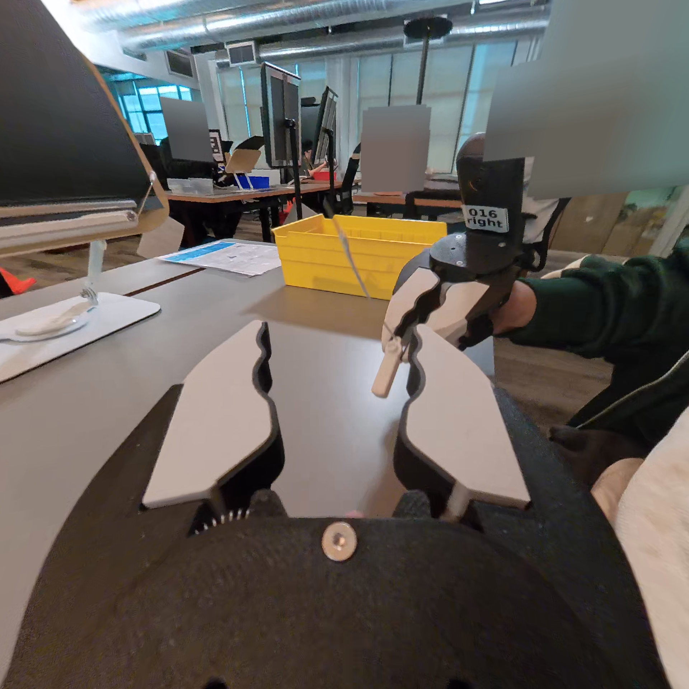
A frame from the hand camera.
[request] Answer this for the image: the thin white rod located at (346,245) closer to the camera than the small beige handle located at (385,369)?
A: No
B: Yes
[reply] A
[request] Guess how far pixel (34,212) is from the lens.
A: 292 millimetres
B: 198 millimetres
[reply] A
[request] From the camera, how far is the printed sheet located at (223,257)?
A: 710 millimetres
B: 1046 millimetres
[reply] A
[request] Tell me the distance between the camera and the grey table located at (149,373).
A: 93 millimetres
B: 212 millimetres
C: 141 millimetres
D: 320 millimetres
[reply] D
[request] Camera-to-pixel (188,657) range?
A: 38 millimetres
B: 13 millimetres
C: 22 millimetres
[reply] A
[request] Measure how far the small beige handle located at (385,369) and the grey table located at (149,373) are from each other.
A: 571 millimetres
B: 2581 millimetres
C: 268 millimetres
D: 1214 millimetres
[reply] C
